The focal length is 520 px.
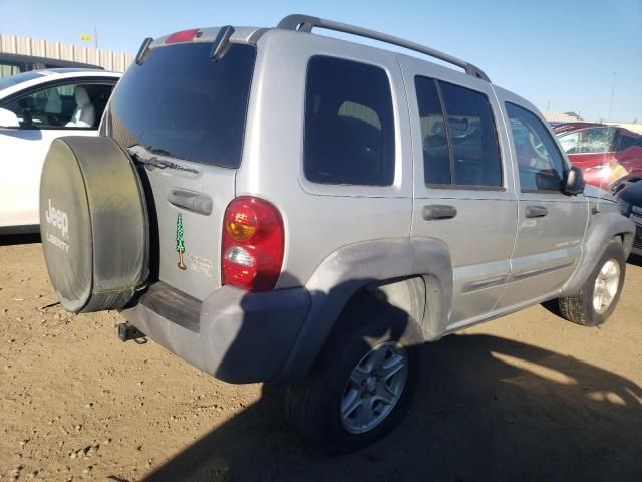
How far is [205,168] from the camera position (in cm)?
216

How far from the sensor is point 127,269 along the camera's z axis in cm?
226

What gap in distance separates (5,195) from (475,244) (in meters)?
4.08

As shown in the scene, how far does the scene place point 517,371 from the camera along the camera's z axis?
3678 mm

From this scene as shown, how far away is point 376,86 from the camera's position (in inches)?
98.5

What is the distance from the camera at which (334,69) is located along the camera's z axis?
234 cm

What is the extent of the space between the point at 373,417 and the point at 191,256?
4.26 feet

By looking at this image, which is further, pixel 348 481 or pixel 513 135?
pixel 513 135

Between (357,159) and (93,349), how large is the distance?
2.23 metres

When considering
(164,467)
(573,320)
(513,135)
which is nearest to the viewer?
(164,467)

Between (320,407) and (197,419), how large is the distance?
0.80m

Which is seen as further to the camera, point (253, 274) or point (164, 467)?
point (164, 467)

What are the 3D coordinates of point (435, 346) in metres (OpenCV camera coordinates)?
(0.86, 0.79, 3.88)

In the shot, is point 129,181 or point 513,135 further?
point 513,135

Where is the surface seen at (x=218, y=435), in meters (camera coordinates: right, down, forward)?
(-0.53, 1.00, 2.67)

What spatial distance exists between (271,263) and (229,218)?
246mm

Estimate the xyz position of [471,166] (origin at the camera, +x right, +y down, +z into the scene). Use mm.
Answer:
(887, -439, 3035)

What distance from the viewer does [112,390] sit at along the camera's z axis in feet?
9.80

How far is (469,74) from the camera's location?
3.25 m

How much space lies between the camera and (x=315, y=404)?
2.38 metres

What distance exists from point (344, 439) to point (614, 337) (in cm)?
309

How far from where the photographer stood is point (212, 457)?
98.7 inches

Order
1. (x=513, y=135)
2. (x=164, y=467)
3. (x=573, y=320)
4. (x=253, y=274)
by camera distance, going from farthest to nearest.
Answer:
(x=573, y=320) → (x=513, y=135) → (x=164, y=467) → (x=253, y=274)
